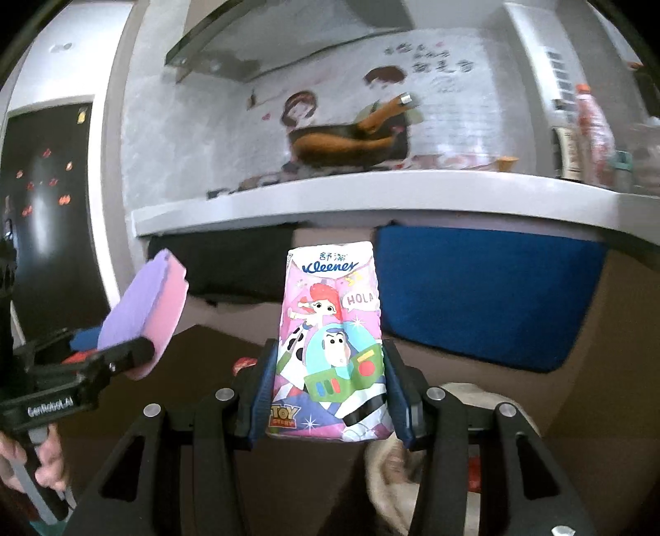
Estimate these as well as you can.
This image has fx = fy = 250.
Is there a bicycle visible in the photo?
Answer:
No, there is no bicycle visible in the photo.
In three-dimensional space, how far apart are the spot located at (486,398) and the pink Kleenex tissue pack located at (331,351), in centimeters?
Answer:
34.0
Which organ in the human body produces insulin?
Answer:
The pancreas
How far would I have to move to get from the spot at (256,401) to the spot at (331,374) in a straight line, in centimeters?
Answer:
3.5
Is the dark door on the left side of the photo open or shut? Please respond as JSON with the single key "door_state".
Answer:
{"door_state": "shut"}
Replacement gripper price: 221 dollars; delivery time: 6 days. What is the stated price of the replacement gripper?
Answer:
The stated price of the replacement gripper is 221 dollars.
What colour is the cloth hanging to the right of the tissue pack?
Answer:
Dark blue
